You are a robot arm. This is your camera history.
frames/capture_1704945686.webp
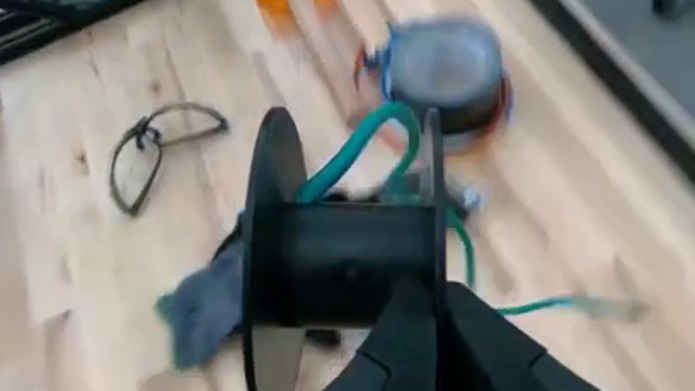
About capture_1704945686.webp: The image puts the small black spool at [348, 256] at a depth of 0.109 meters.
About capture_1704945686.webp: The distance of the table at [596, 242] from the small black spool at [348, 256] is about 0.436 meters.
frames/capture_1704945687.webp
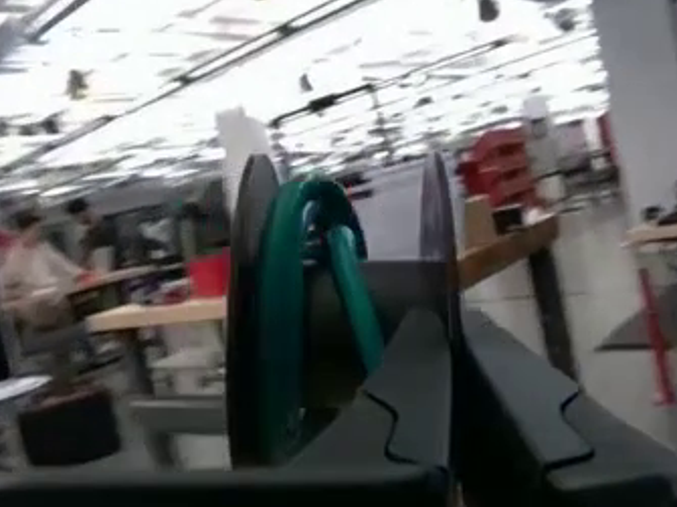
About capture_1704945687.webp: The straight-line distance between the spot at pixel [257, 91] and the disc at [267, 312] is 5.488 meters.
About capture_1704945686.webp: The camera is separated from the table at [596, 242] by 0.481 meters.
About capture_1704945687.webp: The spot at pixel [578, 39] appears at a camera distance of 5.232 meters.
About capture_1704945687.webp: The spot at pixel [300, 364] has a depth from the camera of 0.114 meters.
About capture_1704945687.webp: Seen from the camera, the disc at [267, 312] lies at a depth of 0.113 meters.
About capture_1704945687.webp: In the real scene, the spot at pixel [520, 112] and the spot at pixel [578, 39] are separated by 0.788 meters, point to point.
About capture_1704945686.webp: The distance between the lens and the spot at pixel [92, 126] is 0.674 meters.
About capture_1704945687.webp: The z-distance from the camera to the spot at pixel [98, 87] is 5.350 meters.
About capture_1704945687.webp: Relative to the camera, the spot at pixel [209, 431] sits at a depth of 1.997 meters.
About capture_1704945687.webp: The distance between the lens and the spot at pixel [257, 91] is 5.394 meters.
